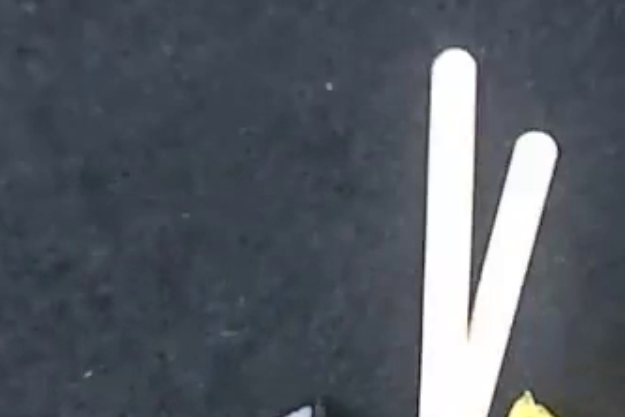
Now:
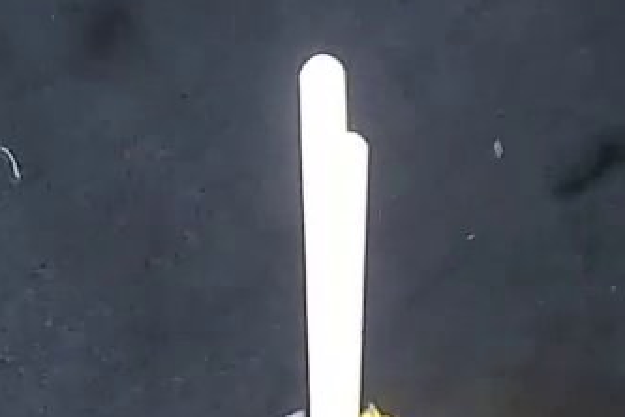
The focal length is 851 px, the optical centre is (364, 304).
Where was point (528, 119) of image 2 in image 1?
out of view
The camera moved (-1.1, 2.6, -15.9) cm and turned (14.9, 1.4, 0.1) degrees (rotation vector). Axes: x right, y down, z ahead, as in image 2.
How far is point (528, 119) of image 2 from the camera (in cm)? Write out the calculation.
Match in image 1: out of view, so can't triangulate
Estimated depth ≈ 26.9 cm
